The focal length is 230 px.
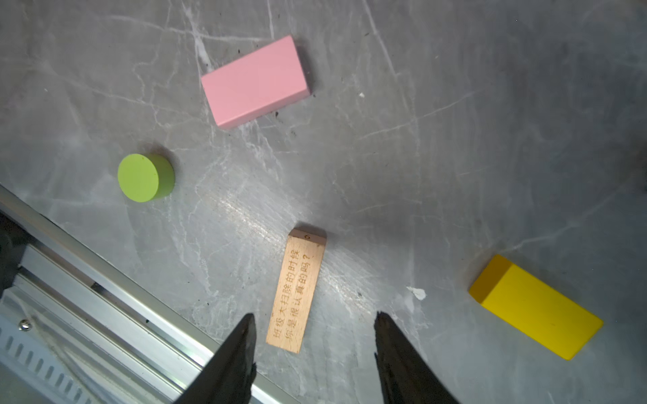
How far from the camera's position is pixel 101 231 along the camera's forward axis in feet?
0.58

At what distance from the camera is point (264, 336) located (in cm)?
17.3

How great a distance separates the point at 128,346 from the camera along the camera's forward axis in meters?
0.19

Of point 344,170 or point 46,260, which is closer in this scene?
point 344,170

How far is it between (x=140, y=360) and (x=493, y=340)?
275 millimetres

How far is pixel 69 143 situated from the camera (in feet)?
0.56

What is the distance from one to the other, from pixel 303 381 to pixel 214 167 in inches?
6.50

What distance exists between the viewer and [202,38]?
149 mm

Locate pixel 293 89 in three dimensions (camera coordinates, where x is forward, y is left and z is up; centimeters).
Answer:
(13.2, 1.3, 5.8)

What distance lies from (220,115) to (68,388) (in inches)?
10.54

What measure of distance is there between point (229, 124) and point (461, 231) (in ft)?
0.53

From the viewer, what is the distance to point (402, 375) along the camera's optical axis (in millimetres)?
66

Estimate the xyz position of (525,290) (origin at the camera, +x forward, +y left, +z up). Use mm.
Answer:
(131, -121, -51)

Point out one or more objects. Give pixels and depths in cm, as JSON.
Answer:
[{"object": "yellow brick", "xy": [536, 307], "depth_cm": 13.2}, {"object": "lime-green cylinder", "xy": [145, 177], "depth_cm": 14.9}, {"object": "aluminium rail", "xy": [104, 279], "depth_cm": 18.3}, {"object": "pink bar", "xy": [255, 81], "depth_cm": 13.4}]

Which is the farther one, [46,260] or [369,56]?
[46,260]

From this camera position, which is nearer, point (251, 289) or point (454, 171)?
point (454, 171)

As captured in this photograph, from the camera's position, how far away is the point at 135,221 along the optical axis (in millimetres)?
172

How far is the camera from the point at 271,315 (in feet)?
0.50
